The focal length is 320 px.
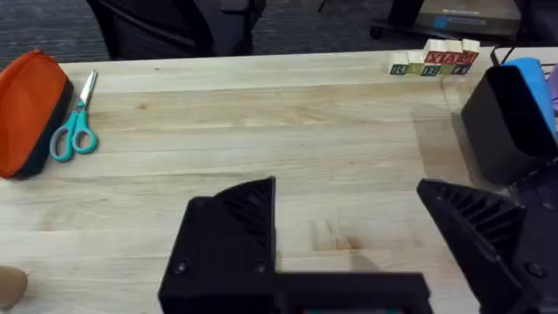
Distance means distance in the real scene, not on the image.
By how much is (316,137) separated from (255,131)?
0.371 ft

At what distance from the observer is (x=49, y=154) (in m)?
0.567

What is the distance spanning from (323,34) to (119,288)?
1821 mm

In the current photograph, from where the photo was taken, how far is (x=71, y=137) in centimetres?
57.0

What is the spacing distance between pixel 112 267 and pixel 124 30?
0.976 metres

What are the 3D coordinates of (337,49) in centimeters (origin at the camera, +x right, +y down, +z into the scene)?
(36.1, -65.2, 186.7)

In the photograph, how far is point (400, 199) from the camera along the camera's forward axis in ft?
1.685

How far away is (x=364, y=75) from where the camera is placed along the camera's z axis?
0.637 metres

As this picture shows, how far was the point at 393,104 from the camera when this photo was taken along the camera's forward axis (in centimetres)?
60.2

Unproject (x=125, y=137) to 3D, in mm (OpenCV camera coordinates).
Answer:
(-277, -42, 582)

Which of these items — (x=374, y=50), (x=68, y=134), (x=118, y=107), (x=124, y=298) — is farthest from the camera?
(x=374, y=50)

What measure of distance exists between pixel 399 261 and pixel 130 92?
22.59 inches

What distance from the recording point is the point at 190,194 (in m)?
0.525

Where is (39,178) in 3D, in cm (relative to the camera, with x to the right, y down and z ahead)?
(-40.8, 3.1, 54.7)

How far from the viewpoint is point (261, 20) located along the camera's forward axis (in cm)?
200.0

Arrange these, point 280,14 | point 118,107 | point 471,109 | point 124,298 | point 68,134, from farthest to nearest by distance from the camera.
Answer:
point 280,14
point 118,107
point 68,134
point 471,109
point 124,298

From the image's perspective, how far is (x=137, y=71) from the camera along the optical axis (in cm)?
65.8

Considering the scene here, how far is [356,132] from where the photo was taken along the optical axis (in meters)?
0.575

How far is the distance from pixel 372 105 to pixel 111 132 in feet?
1.612

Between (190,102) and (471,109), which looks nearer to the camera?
(471,109)

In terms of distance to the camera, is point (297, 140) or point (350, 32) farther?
point (350, 32)

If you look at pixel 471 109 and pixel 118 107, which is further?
pixel 118 107

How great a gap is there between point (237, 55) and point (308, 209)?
852 millimetres
